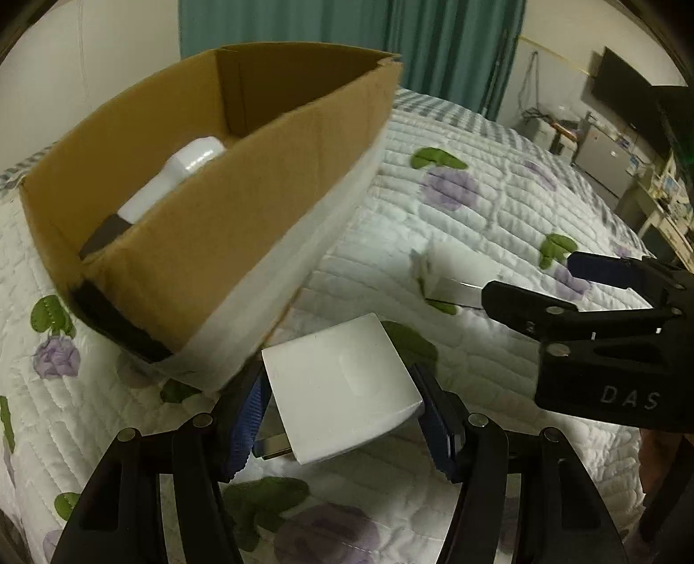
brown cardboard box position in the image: column 243, row 205
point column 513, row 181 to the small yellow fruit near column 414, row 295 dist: not in the image
